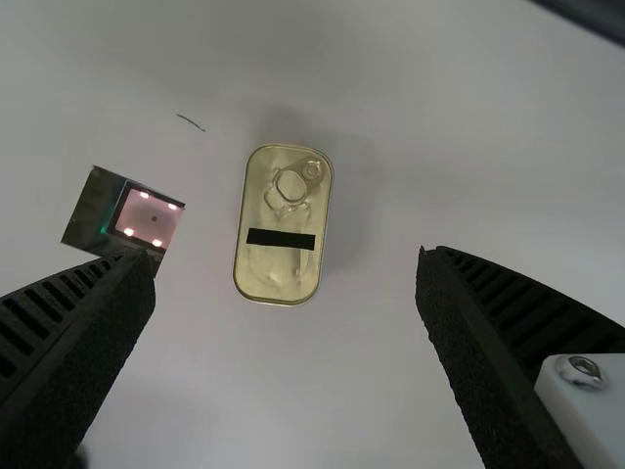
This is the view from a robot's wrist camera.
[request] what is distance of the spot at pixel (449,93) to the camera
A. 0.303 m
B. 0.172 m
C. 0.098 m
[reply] A
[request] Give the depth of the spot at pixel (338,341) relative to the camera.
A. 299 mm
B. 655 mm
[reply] A
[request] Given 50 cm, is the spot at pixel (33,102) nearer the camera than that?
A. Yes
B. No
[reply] A
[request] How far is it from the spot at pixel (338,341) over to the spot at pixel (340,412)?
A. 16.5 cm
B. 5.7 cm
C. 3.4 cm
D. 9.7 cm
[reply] B
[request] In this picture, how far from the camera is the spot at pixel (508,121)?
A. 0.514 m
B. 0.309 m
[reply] B
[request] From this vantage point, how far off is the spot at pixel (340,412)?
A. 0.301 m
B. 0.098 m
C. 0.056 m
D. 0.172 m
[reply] A
